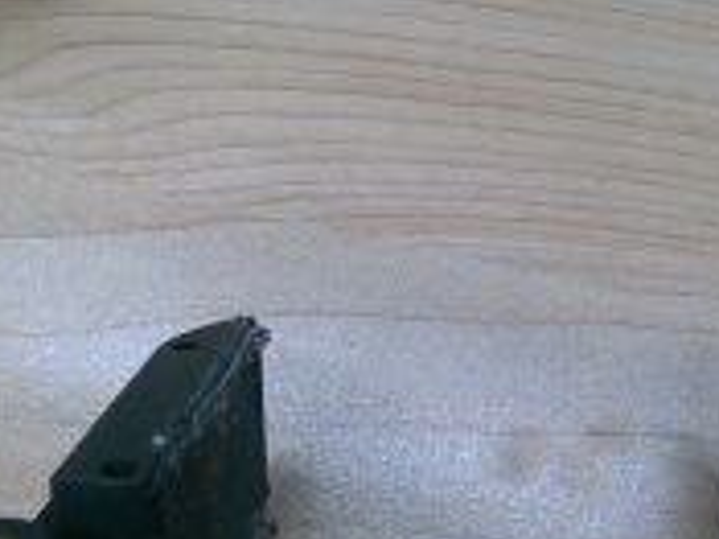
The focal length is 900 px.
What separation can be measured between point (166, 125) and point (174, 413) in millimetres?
83

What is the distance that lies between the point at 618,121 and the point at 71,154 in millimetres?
83

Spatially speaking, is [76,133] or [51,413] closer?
[51,413]

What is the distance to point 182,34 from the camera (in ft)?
0.503

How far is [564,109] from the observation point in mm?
139

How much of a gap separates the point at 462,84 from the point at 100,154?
56mm

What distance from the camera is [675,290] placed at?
0.119 m

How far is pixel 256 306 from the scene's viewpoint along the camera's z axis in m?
0.122

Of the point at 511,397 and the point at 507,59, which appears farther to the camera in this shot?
the point at 507,59

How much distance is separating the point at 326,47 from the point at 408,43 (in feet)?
0.044

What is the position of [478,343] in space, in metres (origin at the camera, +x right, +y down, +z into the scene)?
(0.016, 0.010, 0.117)

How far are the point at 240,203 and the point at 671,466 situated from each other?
7.0 cm

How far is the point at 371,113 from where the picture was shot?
0.462ft

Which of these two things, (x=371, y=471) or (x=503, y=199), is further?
(x=503, y=199)

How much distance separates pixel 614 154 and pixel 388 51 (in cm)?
4.1

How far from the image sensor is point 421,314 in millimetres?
120

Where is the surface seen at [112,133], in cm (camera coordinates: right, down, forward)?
(-3.7, -2.0, 14.1)

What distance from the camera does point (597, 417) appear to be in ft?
0.359

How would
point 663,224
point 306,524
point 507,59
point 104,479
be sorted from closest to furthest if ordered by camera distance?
point 104,479
point 306,524
point 663,224
point 507,59

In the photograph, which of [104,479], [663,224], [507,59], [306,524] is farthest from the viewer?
[507,59]

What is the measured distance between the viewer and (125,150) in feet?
0.458

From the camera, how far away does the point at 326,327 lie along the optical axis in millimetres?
119

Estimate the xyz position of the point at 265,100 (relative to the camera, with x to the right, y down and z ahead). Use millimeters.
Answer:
(-14, -26, 144)
